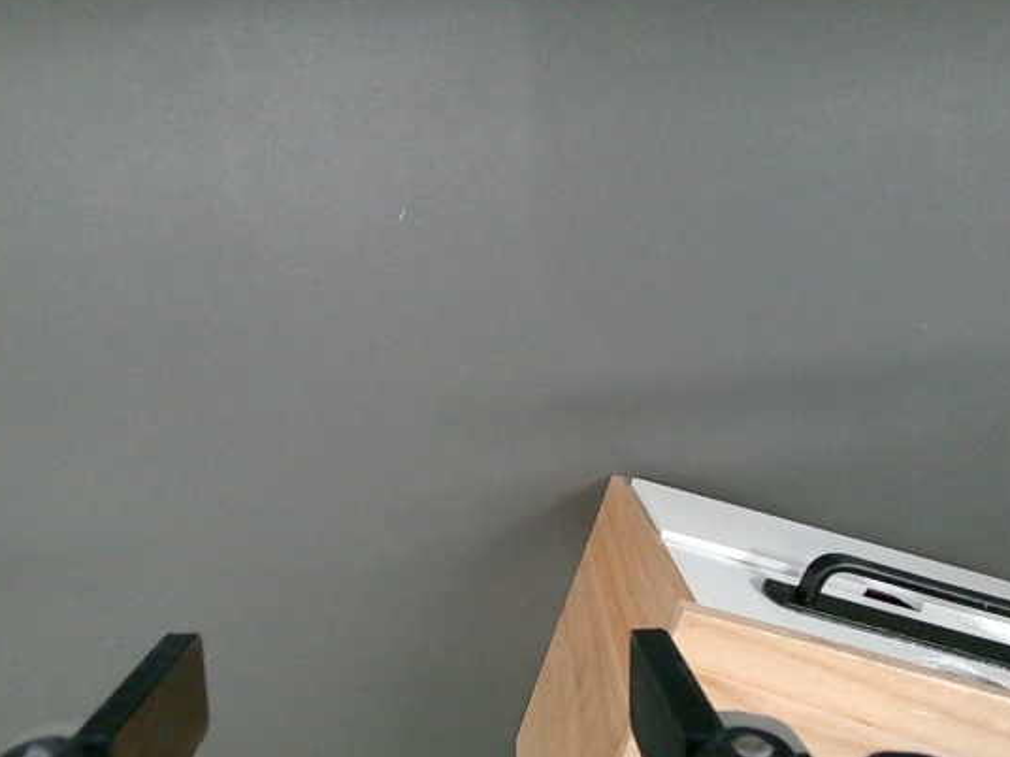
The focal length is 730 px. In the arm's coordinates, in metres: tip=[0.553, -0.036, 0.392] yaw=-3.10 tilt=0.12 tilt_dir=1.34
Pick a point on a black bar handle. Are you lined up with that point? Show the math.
Black bar handle: at (833, 563)
Where the gripper would land: (469, 378)
Gap right in the picture: about 0.209 m
Gap up in the picture: about -0.082 m
Picture right, in the arm's axes = (cos(yaw), sin(yaw)) = (cos(-3.10), sin(-3.10)) = (-0.999, -0.042)
Picture up, in the arm's axes = (-sin(yaw), cos(yaw)) = (0.042, -0.999)
Move = gap right * picture right + gap up * picture up = 0.209 * (-0.999, -0.042) + (-0.082) * (0.042, -0.999) = (-0.212, 0.073) m
New position = tip + move = (0.553, -0.036) + (-0.212, 0.073) = (0.341, 0.037) m
Distance to move = sqrt((-0.212)^2 + 0.073^2) = 0.224 m
Lined up (within 0.02 m)? 0.224 >= 0.02, so no
